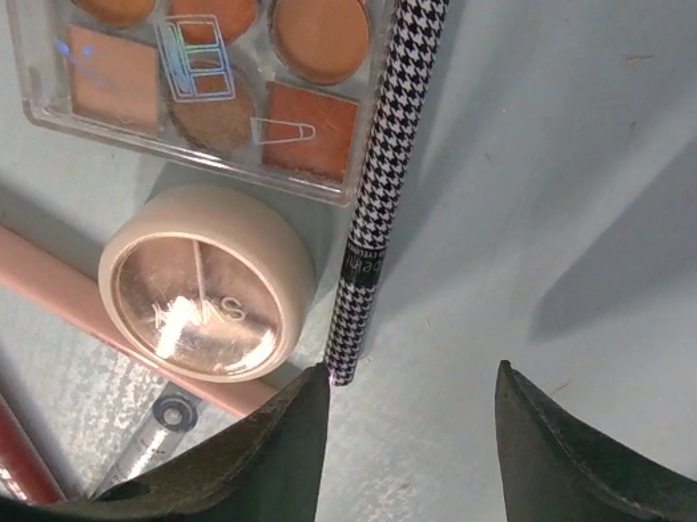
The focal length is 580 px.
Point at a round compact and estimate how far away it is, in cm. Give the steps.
Position in the image: (205, 268)
Edge pixels: (106, 246), (303, 316)
Apparent span = √((303 - 106)² + (316 - 246)²) = 209 px
True span ≈ 4.7 cm
Depth = focal length × true span / apparent span = 580 × 4.7 / 209 = 13.0 cm
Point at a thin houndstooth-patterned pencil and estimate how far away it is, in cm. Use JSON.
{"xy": [389, 146], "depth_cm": 12.1}
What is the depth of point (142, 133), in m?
0.12
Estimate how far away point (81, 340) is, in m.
0.17
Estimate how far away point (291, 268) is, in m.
0.14
